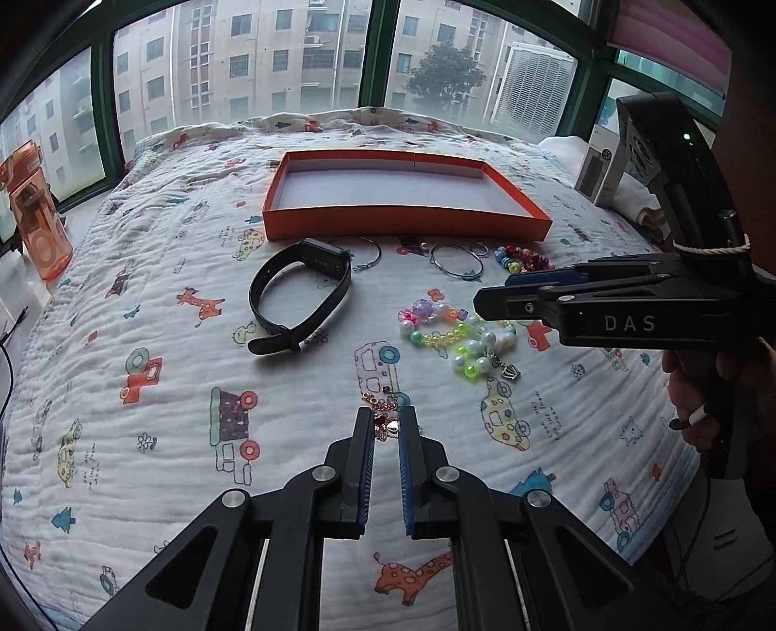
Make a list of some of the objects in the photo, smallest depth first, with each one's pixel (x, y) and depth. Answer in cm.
- colorful beaded bracelet: [477, 350], 18.6 cm
- black fitness band: [333, 262], 20.9 cm
- orange box lid: [335, 192], 31.6 cm
- white box: [605, 162], 41.0 cm

